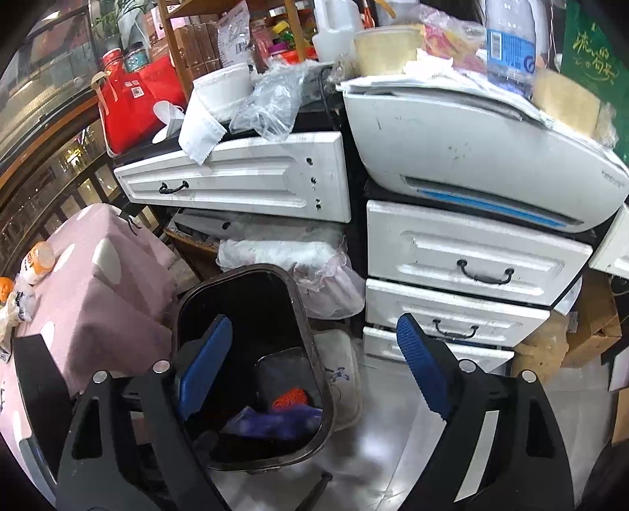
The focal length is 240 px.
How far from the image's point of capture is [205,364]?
76 millimetres

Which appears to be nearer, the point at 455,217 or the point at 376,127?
the point at 376,127

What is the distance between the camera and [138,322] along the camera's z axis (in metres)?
0.245

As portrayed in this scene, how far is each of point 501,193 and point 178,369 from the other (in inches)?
12.81

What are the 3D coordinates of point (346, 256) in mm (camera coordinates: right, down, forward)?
(58, 3, 469)

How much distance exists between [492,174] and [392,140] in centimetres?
12.1

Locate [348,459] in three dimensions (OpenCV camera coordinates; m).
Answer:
(0.096, 0.611, 0.528)

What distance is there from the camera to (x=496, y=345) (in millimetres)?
463

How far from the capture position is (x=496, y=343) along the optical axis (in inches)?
17.69

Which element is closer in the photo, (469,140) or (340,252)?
(469,140)

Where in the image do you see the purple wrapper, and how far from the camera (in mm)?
(271, 423), 407 mm

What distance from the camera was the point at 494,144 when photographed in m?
0.175

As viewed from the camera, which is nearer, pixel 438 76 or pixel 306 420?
pixel 438 76

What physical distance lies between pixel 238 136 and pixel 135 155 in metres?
0.403

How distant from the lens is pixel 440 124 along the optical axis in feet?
0.625

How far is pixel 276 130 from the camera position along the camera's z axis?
254mm

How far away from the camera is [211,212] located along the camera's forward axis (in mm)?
726

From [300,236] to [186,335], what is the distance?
0.295 metres

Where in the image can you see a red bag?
[130, 102]

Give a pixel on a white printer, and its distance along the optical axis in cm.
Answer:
(471, 153), 19.8 cm

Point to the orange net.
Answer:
[290, 398]
